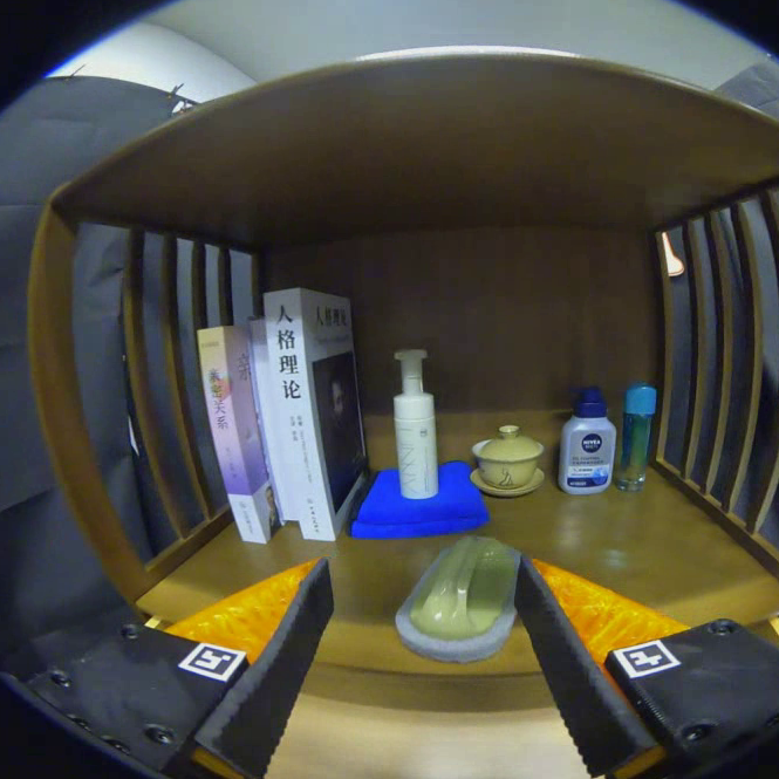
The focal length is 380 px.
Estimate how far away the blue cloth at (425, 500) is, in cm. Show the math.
Physical span: about 12.4 cm
Edge pixels: (358, 508), (480, 494)
Span in the image = sqrt((480 - 358)^2 + (508 - 494)^2) = 123 px
Depth = focal length * physical span / span in the image = 380 * 12.4 / 123 = 38.3 cm
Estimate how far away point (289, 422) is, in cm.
31.7
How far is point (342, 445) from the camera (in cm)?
39.1
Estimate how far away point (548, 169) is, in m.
0.23
